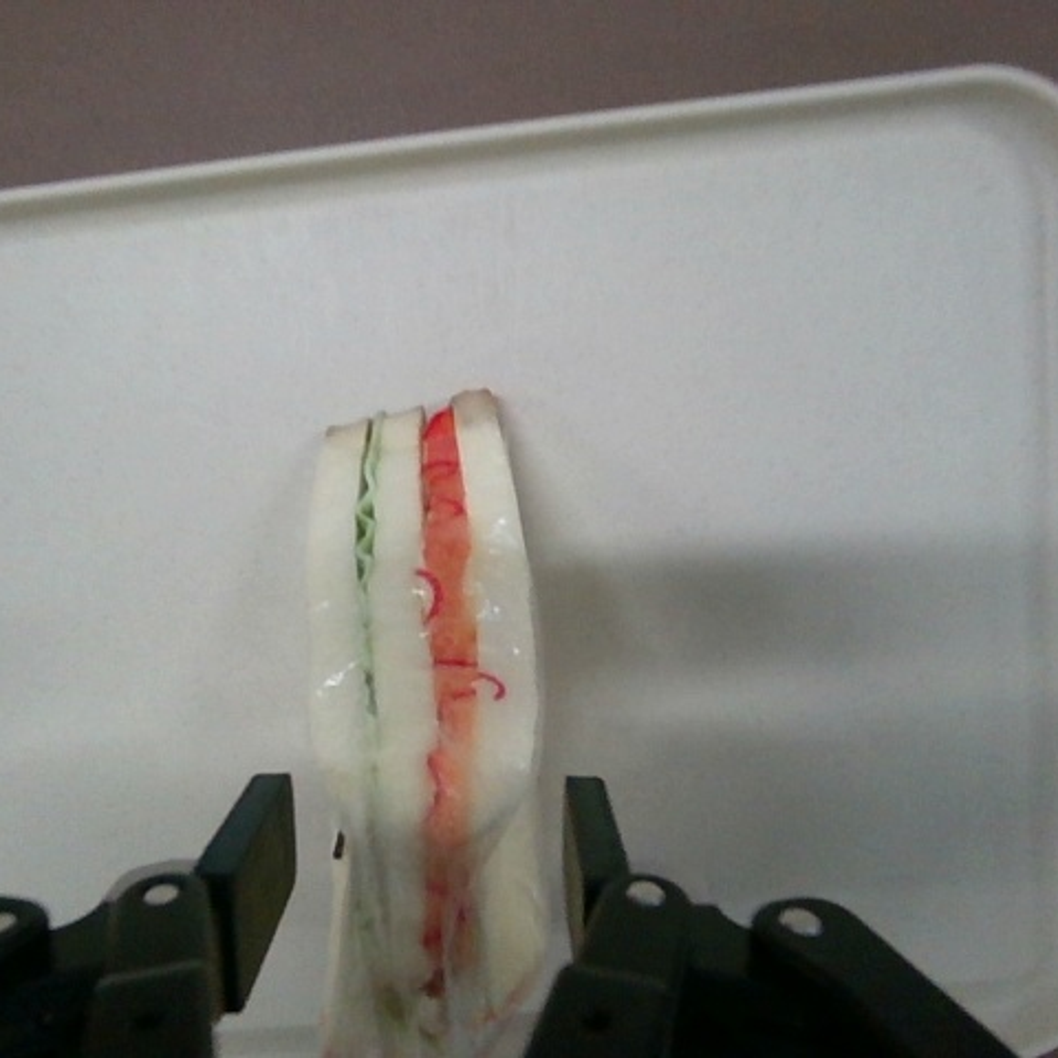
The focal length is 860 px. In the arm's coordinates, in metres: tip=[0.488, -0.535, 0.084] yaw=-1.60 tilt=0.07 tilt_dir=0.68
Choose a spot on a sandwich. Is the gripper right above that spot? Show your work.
Sandwich: pixel (422, 598)
Going straight down, the gripper lands at: (431, 814)
Gap right in the image ≈ -0.004 m
Gap up in the image ≈ 0.038 m
Image right, in the arm's axes = (cos(yaw), sin(yaw)) = (cos(-1.60), sin(-1.60)) = (-0.029, -1.000)
Image up, in the arm's axes = (-sin(yaw), cos(yaw)) = (1.000, -0.029)
Move = gap right × image right + gap up × image up = -0.004 × (-0.029, -1.000) + 0.038 × (1.000, -0.029) = (0.038, 0.003) m
New position = tip + move = (0.488, -0.535) + (0.038, 0.003) = (0.526, -0.532) m
Distance to move = √(0.038² + 0.003²) = 0.038 m
Lined up (within 0.02 m)? 0.038 ≥ 0.02, so no
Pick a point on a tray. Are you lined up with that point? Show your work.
Tray: pixel (840, 331)
Going straight down, the gripper lands at: (431, 814)
Gap right in the image ≈ 0.100 m
Gap up in the image ≈ 0.099 m
Image right, in the arm's axes = (cos(yaw), sin(yaw)) = (cos(-1.60), sin(-1.60)) = (-0.029, -1.000)
Image up, in the arm's axes = (-sin(yaw), cos(yaw)) = (1.000, -0.029)
Move = gap right × image right + gap up × image up = 0.100 × (-0.029, -1.000) + 0.099 × (1.000, -0.029) = (0.096, -0.103) m
New position = tip + move = (0.488, -0.535) + (0.096, -0.103) = (0.584, -0.638) m
Distance to move = √(0.096² + (-0.103)²) = 0.141 m
Lined up (within 0.02 m)? 0.141 ≥ 0.02, so no
